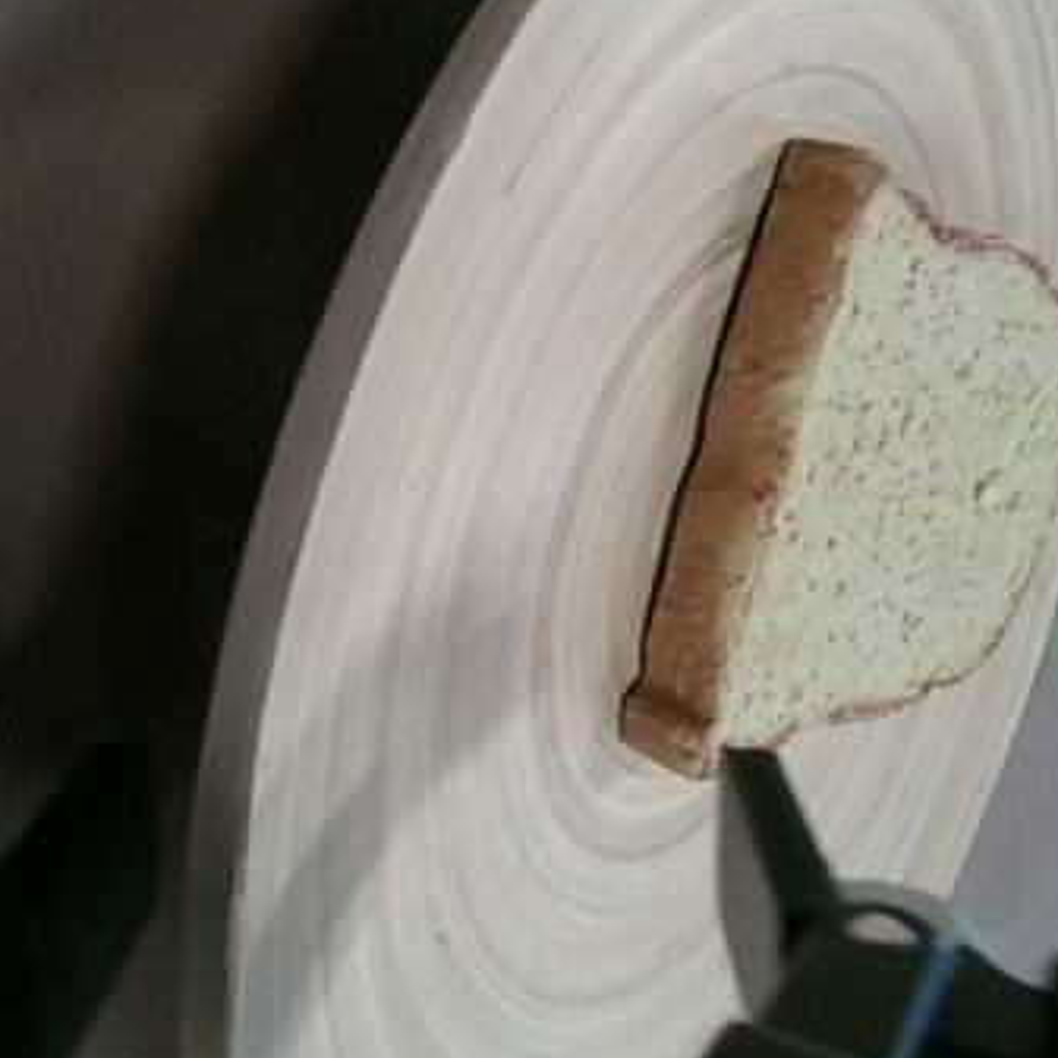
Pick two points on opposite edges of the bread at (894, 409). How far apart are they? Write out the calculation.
Real size ≈ 10.6 cm
Endpoints: (799, 729), (949, 229)
Size in pixels = √((949 − 799)² + (729 − 229)²) = 522 px
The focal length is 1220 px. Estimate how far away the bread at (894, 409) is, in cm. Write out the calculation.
Distance = focal length × real size / size in pixels = 1220 × 10.6 / 522 = 24.8 cm
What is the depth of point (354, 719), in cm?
14.3
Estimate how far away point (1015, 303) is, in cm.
27.0
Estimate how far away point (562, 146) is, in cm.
15.1
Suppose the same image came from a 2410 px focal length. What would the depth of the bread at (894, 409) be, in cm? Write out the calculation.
Distance = focal length × real size / size in pixels = 2410 × 10.6 / 522 = 48.9 cm
